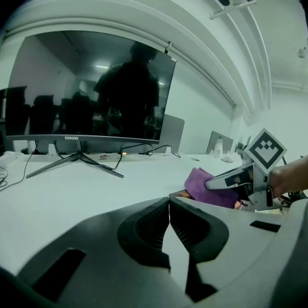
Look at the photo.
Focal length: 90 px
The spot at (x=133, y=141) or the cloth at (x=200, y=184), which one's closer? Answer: the cloth at (x=200, y=184)
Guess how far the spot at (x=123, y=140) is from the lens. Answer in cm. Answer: 30.9 centimeters
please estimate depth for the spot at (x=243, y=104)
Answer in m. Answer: 1.175 meters
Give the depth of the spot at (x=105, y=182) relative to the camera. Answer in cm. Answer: 24.8 centimeters
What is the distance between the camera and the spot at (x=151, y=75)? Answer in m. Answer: 0.258 meters
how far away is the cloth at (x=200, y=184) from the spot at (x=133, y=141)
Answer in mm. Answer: 258 millimeters
